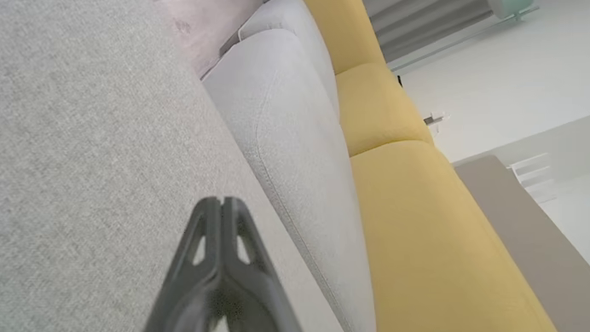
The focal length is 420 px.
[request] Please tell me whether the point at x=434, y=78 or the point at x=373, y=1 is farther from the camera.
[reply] the point at x=373, y=1
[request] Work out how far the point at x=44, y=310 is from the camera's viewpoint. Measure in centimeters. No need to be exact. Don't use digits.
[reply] thirteen centimetres
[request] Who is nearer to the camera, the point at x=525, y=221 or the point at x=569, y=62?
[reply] the point at x=525, y=221
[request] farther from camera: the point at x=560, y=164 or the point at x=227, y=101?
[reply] the point at x=560, y=164
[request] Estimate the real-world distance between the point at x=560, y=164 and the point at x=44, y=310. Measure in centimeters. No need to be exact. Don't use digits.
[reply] two hundred twenty-three centimetres
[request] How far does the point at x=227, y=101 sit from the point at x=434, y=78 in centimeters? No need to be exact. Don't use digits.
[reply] two hundred forty-eight centimetres
